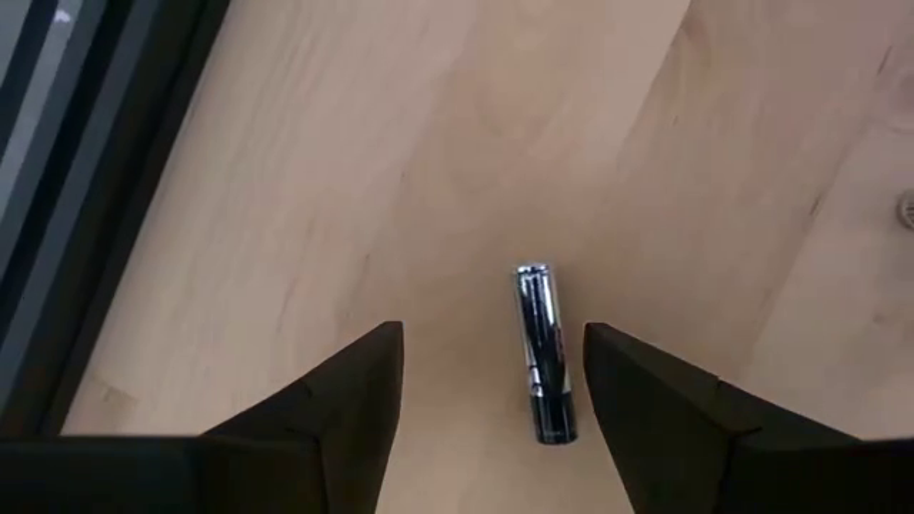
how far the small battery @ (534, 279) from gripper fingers Around 0.7 in, I'd say.
